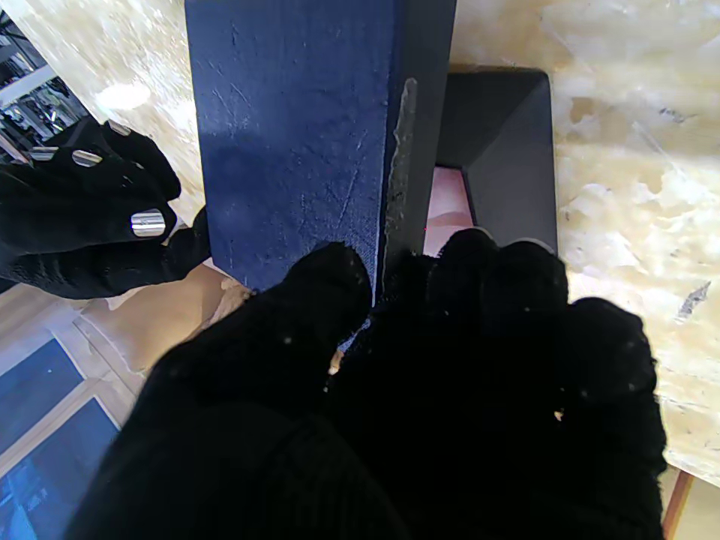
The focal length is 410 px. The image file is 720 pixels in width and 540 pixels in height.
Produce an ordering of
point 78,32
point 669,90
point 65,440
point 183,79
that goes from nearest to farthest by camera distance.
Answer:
point 669,90
point 183,79
point 78,32
point 65,440

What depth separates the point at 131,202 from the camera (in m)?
0.22

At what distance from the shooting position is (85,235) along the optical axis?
0.693 feet

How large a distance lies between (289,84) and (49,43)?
69.6 cm

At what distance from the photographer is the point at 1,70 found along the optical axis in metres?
2.88

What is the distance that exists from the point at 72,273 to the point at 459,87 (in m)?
0.23

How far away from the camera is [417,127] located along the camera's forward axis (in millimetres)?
121

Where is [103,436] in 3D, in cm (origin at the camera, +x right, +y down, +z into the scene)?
(-36.4, 23.7, 59.6)

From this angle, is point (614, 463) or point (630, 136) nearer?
point (614, 463)

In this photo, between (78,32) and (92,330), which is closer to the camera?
(78,32)

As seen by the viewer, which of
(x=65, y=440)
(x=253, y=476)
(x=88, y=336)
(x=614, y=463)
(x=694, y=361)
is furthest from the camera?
(x=88, y=336)

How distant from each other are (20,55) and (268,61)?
3.87 meters

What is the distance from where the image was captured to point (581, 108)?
0.605 feet

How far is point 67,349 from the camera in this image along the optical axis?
76.2cm

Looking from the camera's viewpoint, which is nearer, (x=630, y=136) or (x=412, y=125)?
(x=412, y=125)

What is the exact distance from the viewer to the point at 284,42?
13.6 cm

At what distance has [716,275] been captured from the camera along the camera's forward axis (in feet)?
0.65

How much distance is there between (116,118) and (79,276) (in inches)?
21.53

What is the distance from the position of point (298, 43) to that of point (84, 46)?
0.56 meters

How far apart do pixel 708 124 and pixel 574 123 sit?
5.2cm

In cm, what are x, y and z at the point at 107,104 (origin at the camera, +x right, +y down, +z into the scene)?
(-38.2, -25.1, 64.4)

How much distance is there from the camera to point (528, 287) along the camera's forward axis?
92 millimetres

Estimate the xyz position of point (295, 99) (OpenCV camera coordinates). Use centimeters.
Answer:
(-2.1, -5.7, 14.0)
